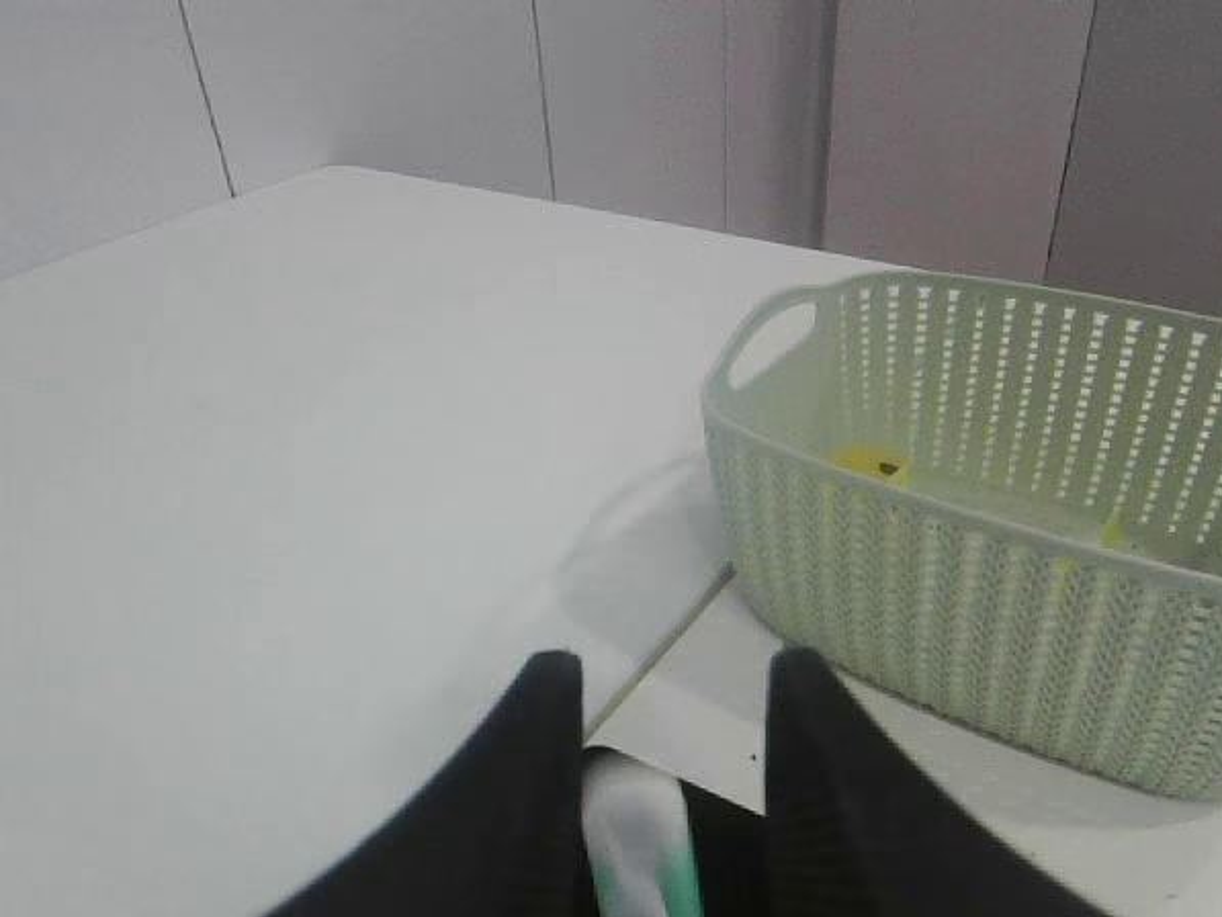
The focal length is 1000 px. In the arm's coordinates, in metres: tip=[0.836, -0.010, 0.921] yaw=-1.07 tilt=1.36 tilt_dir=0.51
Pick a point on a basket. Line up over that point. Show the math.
Basket: pixel (983, 617)
Spot straight below the gripper: below the image
Gap right in the image ≈ 0.086 m
Gap up in the image ≈ 0.134 m
Image right, in the arm's axes = (cos(yaw), sin(yaw)) = (cos(-1.07), sin(-1.07)) = (0.480, -0.877)
Image up, in the arm's axes = (-sin(yaw), cos(yaw)) = (0.877, 0.480)
Move = gap right × image right + gap up × image up = 0.086 × (0.480, -0.877) + 0.134 × (0.877, 0.480) = (0.159, -0.011) m
New position = tip + move = (0.836, -0.010) + (0.159, -0.011) = (0.995, -0.021) m
Distance to move = √(0.159² + (-0.011)²) = 0.159 m
Lined up to begin with (within 0.02 m)? 0.159 ≥ 0.02, so no
